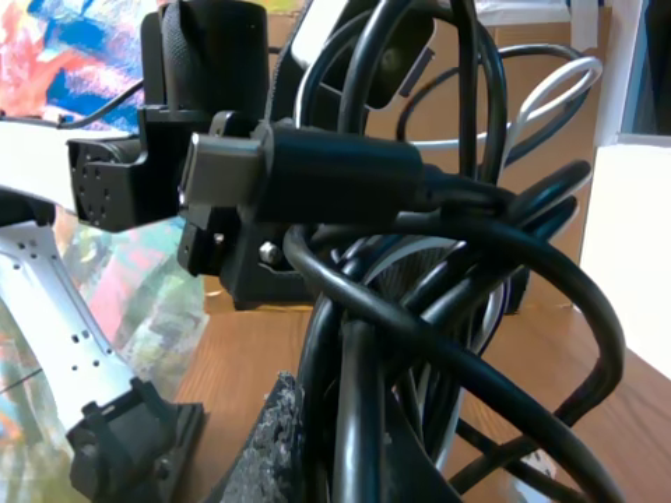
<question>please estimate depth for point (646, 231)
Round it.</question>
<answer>That's 81 cm.</answer>
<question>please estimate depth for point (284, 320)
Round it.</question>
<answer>That's 97 cm.</answer>
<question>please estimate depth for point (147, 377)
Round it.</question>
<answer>That's 106 cm.</answer>
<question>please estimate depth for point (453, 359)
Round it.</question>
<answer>That's 8 cm.</answer>
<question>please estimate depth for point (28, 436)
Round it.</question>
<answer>That's 109 cm.</answer>
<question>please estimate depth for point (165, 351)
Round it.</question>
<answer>That's 104 cm.</answer>
